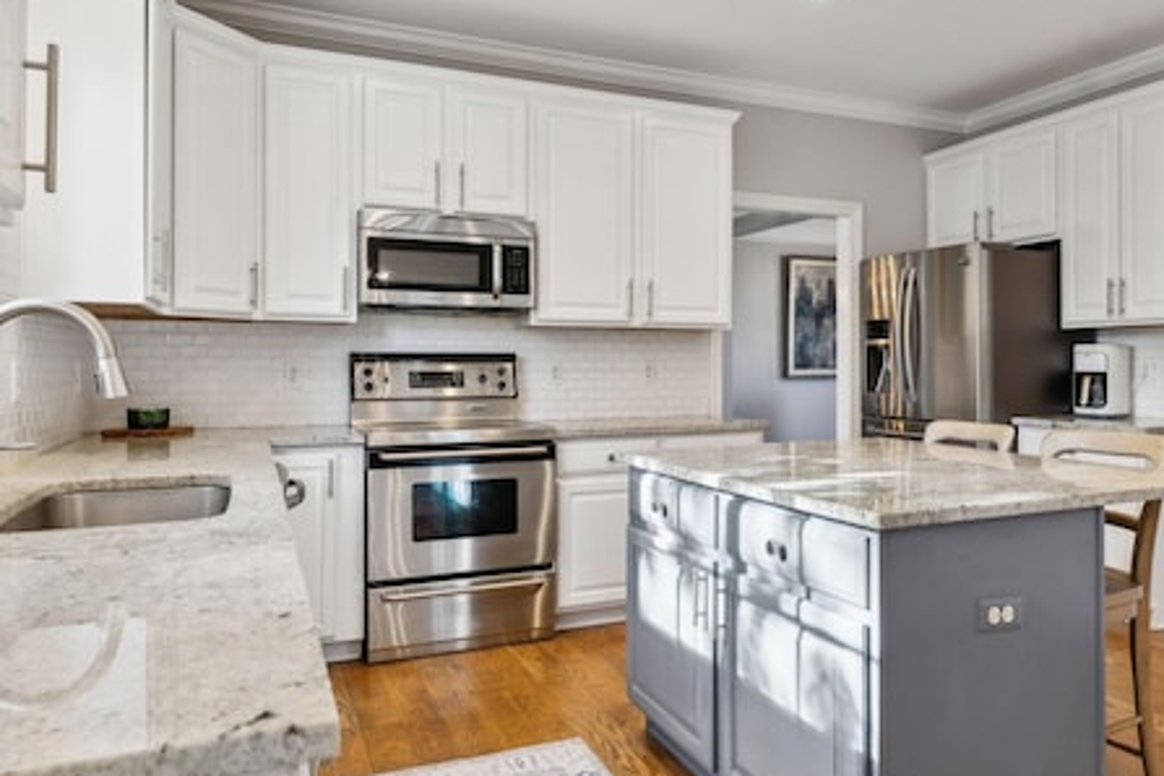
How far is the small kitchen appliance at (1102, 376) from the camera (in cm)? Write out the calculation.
Edge pixels: (1102, 342), (1102, 418)
True size ≈ 36.4 cm
Apparent size = 418 - 342 = 76 px
Focal length ≈ 910 px
Distance = focal length · true size / apparent size = 910 · 36.4 / 76 = 435.8 cm
